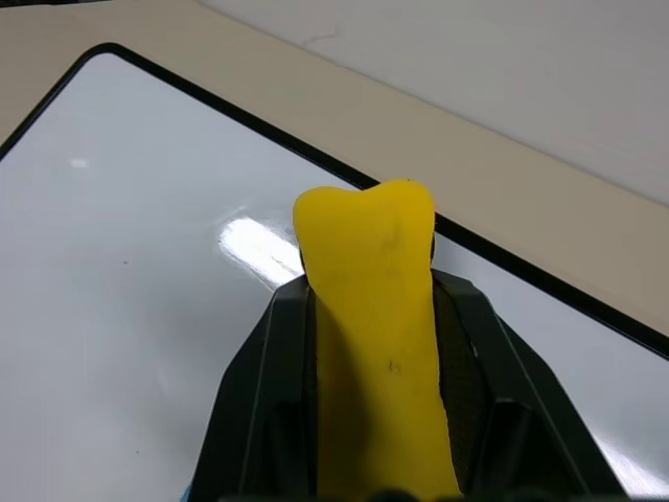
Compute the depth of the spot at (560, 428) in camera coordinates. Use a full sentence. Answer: The z-distance from the camera to the spot at (560, 428) is 61 millimetres.
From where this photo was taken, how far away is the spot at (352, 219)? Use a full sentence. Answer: Measured from the camera, the spot at (352, 219) is 95 millimetres away.
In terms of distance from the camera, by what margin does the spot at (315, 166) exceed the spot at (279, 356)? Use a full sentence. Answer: In this image, the spot at (315, 166) is behind the spot at (279, 356) by roughly 71 millimetres.
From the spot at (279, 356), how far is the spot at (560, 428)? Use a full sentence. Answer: The spot at (560, 428) lies at a distance from the spot at (279, 356) of about 44 millimetres.
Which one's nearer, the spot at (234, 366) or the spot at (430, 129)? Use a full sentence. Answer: Looking at the spot at (234, 366) and the spot at (430, 129), what sits nearer the lens is the spot at (234, 366).
